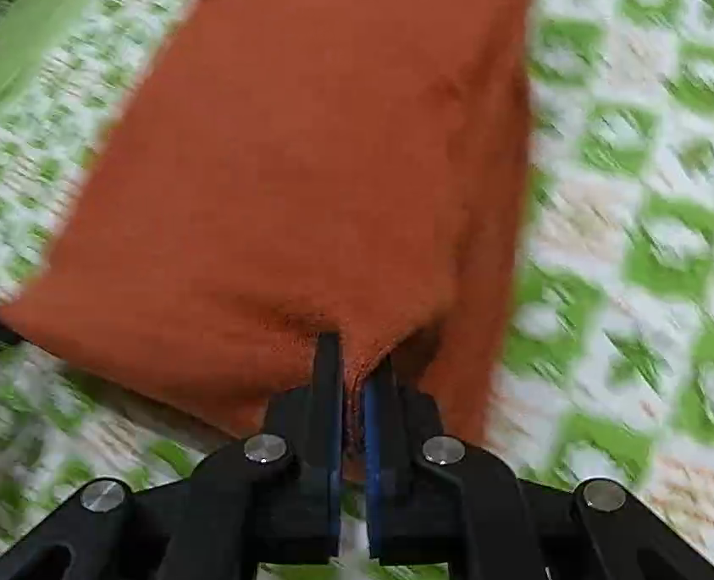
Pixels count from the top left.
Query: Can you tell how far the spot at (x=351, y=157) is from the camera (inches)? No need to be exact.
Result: Approximately 8 in
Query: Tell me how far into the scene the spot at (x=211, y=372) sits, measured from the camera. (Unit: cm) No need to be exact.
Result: Approximately 18 cm
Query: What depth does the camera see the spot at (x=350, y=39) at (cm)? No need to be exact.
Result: Approximately 23 cm
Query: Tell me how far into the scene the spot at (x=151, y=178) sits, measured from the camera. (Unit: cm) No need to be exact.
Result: Approximately 24 cm
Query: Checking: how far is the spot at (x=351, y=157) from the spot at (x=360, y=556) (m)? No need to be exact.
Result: Approximately 0.16 m
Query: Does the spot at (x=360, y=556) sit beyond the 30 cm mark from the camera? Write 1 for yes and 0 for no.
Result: 0
